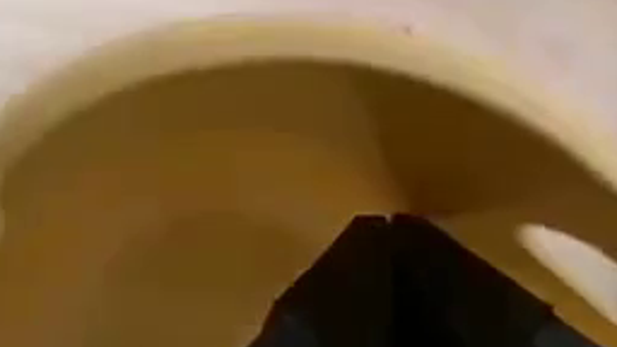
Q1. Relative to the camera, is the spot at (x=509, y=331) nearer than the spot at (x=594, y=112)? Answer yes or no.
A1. Yes.

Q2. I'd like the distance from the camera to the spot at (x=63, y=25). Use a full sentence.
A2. The camera's distance to the spot at (x=63, y=25) comes out to 12.5 cm.

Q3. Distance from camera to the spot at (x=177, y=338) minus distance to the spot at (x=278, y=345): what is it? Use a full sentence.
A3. Compared with the spot at (x=278, y=345), the spot at (x=177, y=338) is farther from the lens by 6.3 cm.

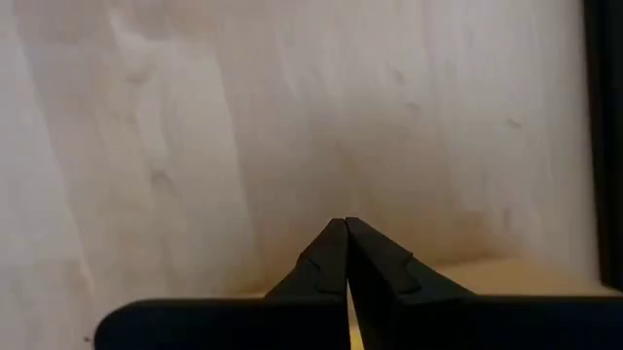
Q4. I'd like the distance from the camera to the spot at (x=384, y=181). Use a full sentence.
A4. The camera's distance to the spot at (x=384, y=181) comes out to 14.9 cm.

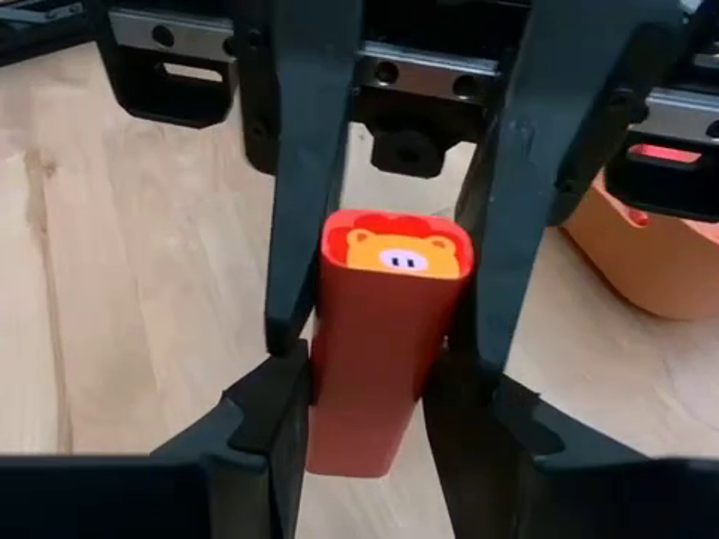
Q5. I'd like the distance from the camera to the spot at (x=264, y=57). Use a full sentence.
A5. The camera's distance to the spot at (x=264, y=57) comes out to 10.0 cm.

